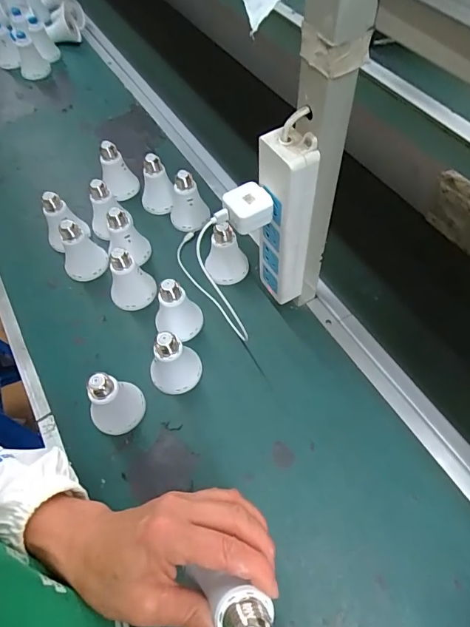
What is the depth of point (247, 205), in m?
0.411
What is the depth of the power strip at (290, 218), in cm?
46.6
